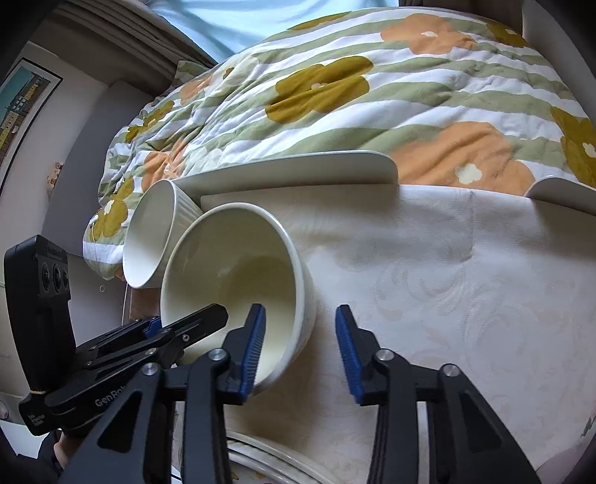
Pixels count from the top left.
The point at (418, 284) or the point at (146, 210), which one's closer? point at (418, 284)
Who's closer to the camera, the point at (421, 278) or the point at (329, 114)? point at (421, 278)
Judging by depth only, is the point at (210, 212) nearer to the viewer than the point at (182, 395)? nope
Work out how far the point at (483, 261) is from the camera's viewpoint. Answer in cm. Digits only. 11.0
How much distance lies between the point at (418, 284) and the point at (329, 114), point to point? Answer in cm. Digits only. 41.1
